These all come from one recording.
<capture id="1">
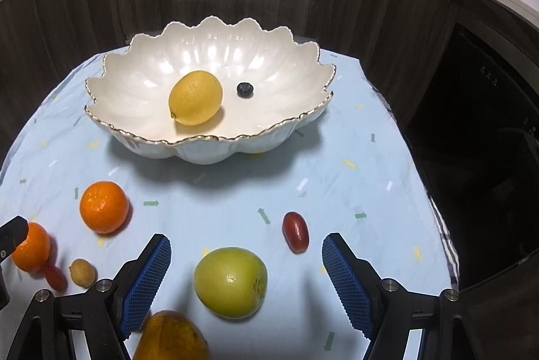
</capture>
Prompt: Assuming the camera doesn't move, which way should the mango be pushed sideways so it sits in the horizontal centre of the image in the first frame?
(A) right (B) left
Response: A

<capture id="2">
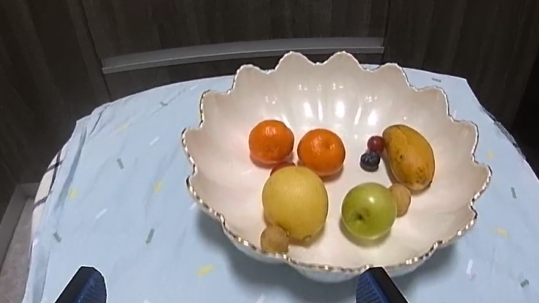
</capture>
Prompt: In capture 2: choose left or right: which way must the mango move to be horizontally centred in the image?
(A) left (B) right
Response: A

